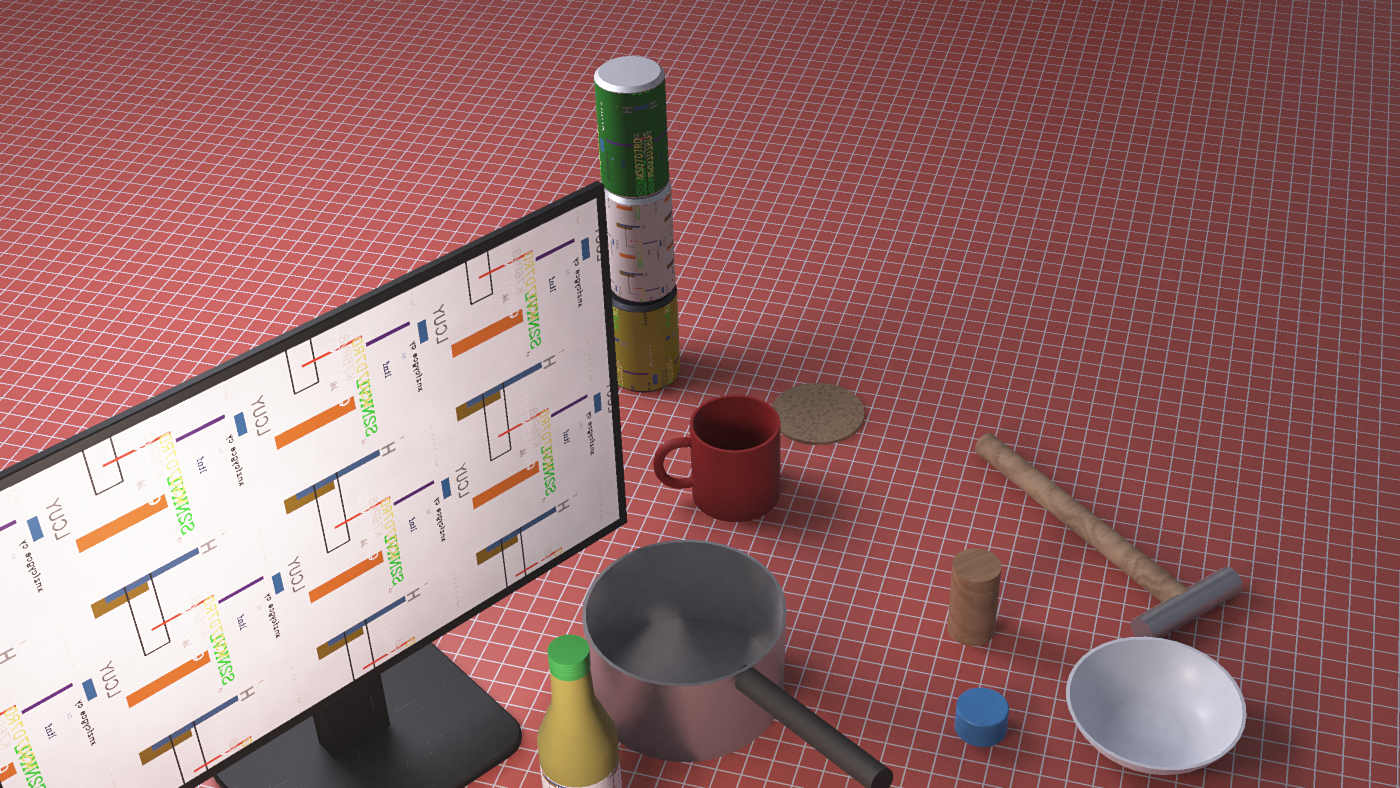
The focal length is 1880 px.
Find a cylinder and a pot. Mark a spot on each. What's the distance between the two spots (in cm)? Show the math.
Cylinder: at (981, 717), depth ≈ 155.1 cm
Pot: at (700, 638), depth ≈ 166.0 cm
Offset across the image ≈ 23.7 cm
Depth offset = 166.0 - 155.1 = 10.9 cm
Total distance = √(offset across the image² + depth offset²) = √(23.7² + 10.9²) = 26.1 cm
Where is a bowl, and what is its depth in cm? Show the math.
Position in the image: (1155, 705)
Edge pixels: (1068, 706), (1245, 706)
Size in pixels = 1245 - 1068 = 177 px
Actual size ≈ 14.3 cm
Distance from the camera = focal length × actual size / size in pixels = 1880 × 14.3 / 177 = 151.9 cm
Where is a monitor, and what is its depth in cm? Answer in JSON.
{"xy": [317, 533], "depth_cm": 140.4}
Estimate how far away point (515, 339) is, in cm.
145.3
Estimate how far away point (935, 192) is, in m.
2.219
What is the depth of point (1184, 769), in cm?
148.6
